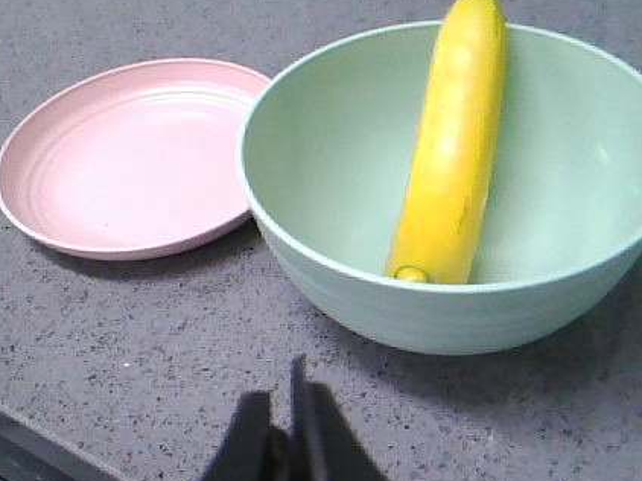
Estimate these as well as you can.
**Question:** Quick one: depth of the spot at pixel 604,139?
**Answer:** 38.5 cm

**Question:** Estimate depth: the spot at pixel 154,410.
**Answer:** 36.2 cm

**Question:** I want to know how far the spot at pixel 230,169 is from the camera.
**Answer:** 48.3 cm

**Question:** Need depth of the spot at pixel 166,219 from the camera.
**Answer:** 45.4 cm

